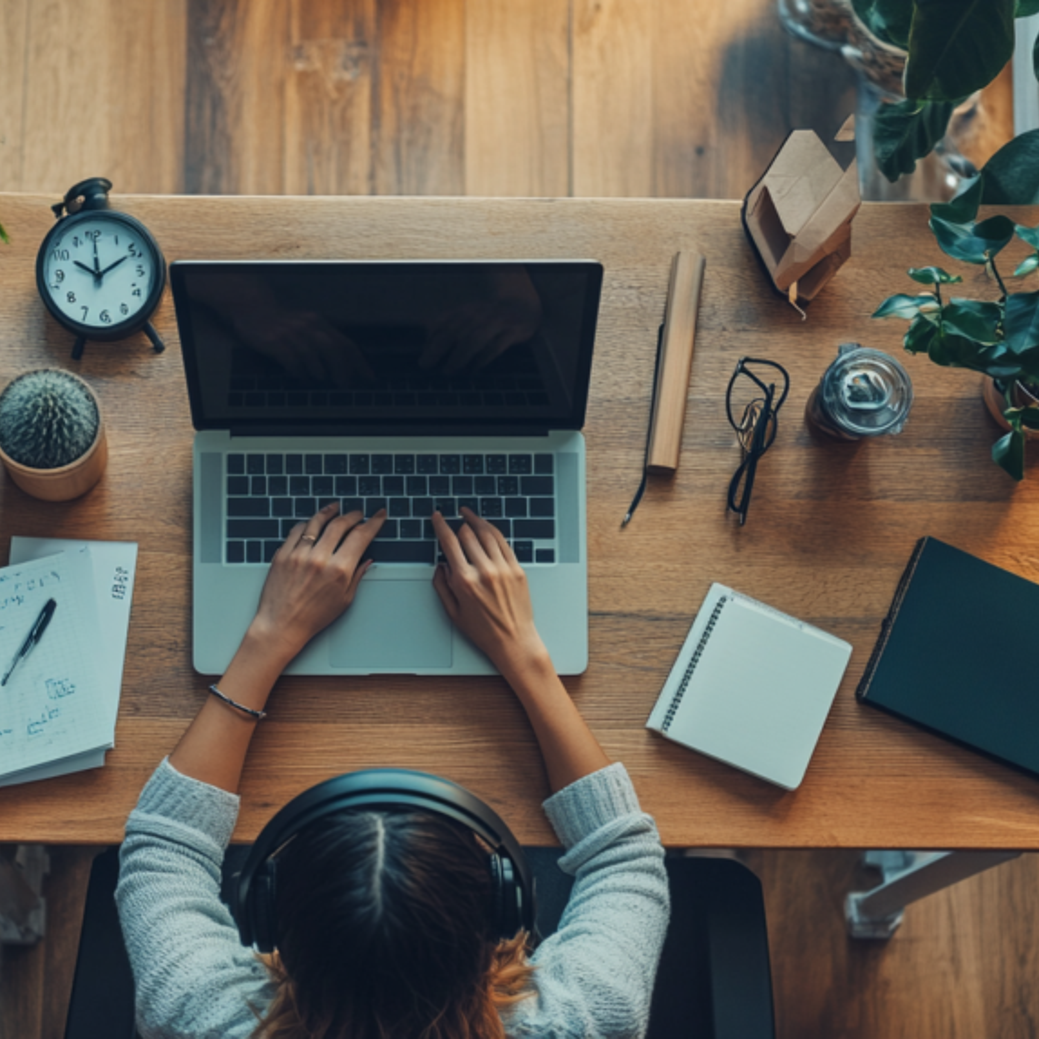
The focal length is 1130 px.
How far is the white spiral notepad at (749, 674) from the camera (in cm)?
116.2
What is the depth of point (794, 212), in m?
1.185
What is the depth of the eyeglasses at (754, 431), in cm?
122.3
